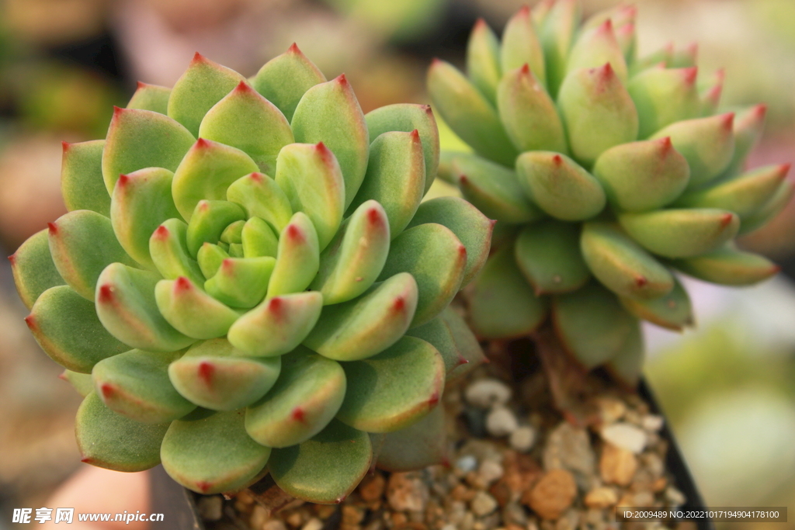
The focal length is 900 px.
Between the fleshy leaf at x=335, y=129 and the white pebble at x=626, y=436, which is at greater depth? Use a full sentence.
Ranking the fleshy leaf at x=335, y=129 and the white pebble at x=626, y=436 by depth, the farther comes out as the white pebble.

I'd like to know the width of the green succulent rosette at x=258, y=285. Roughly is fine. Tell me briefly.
The green succulent rosette at x=258, y=285 is roughly 6 centimetres across.

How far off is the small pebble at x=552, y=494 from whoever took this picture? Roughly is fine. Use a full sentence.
Relative to the camera, the small pebble at x=552, y=494 sits at a depth of 15 centimetres.

